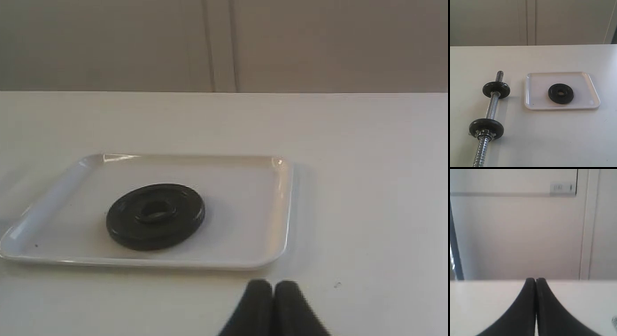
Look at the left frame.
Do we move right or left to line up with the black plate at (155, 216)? My answer: left.
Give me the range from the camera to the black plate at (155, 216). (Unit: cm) 43.0 cm or so.
